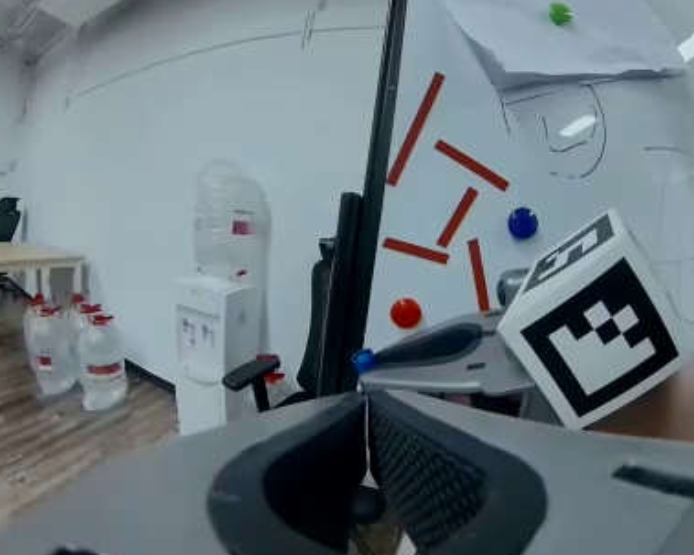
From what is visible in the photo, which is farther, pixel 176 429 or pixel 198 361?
pixel 176 429

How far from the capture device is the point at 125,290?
63.19 inches

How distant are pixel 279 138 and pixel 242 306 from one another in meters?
0.80

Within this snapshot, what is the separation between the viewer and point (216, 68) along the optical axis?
1274 millimetres

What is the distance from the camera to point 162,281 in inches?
58.62

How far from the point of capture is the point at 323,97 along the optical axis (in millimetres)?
1134

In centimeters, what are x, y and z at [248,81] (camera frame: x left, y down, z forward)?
(53.8, -103.0, 122.7)

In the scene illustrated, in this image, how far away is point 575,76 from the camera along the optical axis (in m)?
0.19

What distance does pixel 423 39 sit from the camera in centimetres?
22.8

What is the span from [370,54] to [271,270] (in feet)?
3.70

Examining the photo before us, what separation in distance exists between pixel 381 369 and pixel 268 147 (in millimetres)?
1306

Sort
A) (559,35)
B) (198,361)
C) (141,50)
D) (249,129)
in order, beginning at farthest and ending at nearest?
(141,50)
(249,129)
(198,361)
(559,35)

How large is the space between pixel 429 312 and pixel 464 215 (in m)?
0.10

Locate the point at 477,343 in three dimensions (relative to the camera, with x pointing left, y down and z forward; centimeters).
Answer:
(-8.3, 4.3, 16.5)

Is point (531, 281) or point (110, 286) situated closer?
point (531, 281)

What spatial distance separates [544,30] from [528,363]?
13.76 inches

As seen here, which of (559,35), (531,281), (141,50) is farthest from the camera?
(141,50)

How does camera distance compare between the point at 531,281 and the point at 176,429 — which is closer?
the point at 531,281

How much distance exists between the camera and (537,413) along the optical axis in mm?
107

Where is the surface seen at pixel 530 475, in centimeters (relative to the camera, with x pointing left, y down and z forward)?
(-4.1, 4.6, 4.9)

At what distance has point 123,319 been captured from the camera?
1.65m

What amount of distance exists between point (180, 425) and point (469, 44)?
5.618 ft

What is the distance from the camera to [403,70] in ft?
0.78
